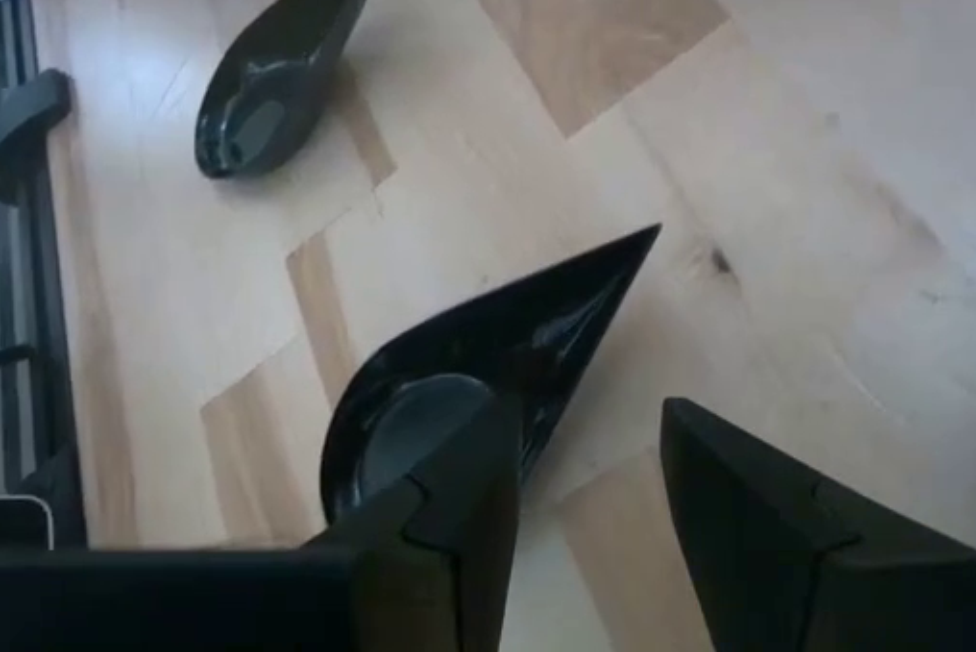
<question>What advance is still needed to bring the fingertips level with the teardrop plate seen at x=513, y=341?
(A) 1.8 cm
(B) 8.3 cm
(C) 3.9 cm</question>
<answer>A</answer>
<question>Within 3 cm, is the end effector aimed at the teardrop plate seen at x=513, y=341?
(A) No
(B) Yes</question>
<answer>B</answer>
